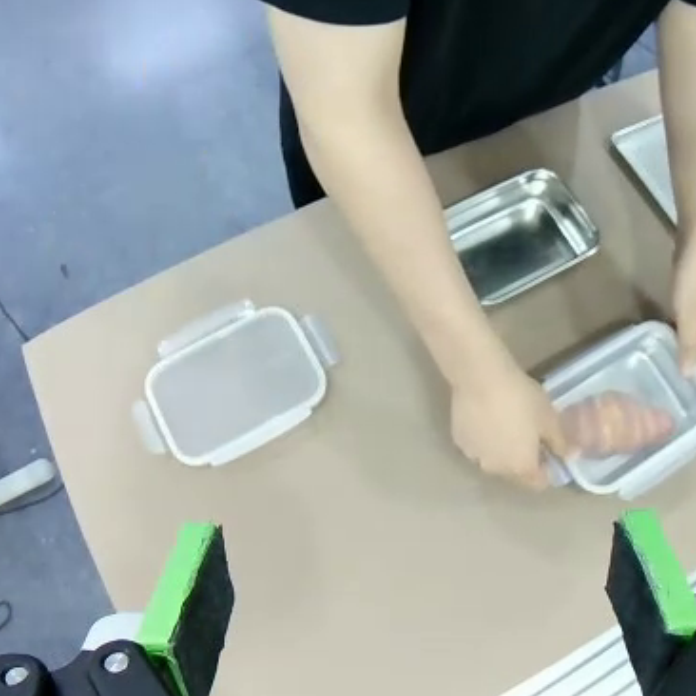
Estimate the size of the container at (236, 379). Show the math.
Actual span ≈ 23.5 cm
Edge pixels: (139, 428), (326, 334)
Span in the image = √((326 − 139)² + (428 − 334)²) = 209 px
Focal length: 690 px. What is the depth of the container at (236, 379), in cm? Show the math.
Depth = focal length × actual span / span in the image = 690 × 23.5 / 209 = 77.6 cm
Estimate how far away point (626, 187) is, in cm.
86.6
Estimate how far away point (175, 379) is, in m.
0.738
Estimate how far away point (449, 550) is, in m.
0.695
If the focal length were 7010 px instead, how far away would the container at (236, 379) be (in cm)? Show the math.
Depth = focal length × actual span / span in the image = 7010 × 23.5 / 209 = 788.2 cm
